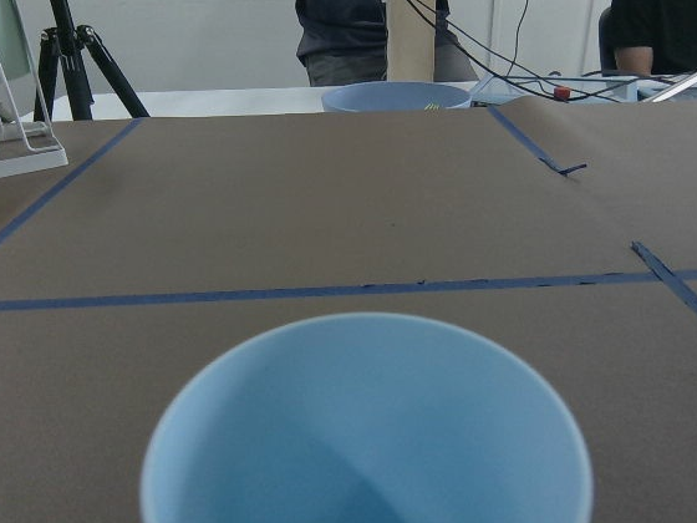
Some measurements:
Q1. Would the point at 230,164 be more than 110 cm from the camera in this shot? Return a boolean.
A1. False

